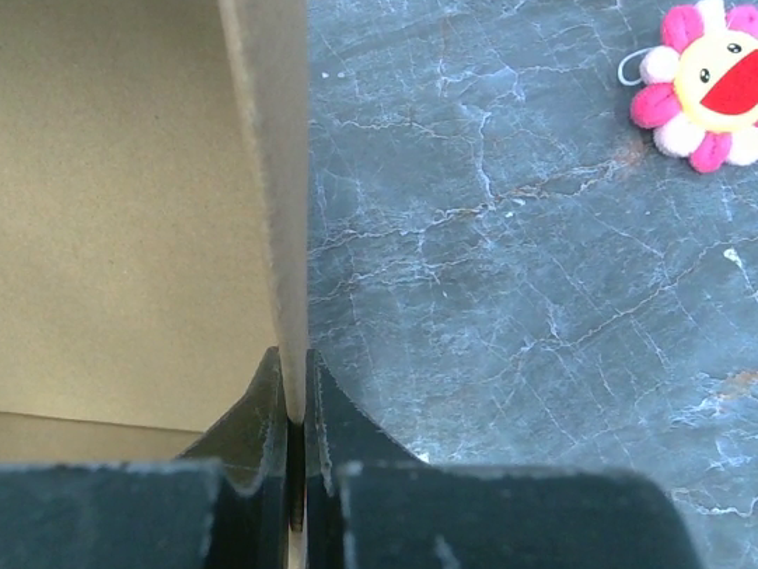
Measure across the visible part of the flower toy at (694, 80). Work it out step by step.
Physical size ≈ 6.2 cm
Endpoints: (694, 6), (694, 167)
Size in pixels = 167 - 6 = 161 px
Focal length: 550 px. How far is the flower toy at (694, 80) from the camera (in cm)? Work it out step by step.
Depth = focal length · physical size / size in pixels = 550 · 6.2 / 161 = 21.2 cm
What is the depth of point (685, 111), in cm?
21.4
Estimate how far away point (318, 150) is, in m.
0.239
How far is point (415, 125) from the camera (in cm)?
23.8
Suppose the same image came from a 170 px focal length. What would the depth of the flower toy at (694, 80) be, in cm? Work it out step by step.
Depth = focal length · physical size / size in pixels = 170 · 6.2 / 161 = 6.5 cm
